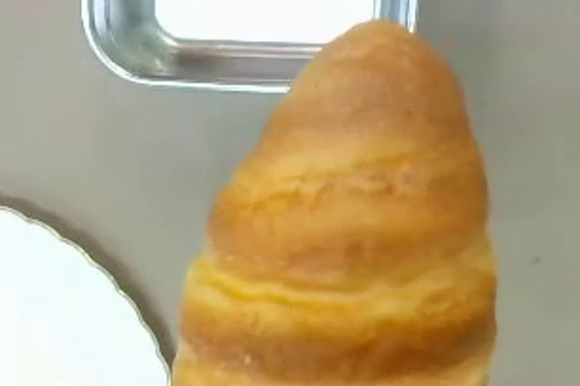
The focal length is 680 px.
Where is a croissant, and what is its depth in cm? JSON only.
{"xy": [340, 315], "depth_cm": 10.5}
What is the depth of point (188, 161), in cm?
32.0
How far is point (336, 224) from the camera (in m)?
0.11
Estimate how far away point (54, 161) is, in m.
0.33
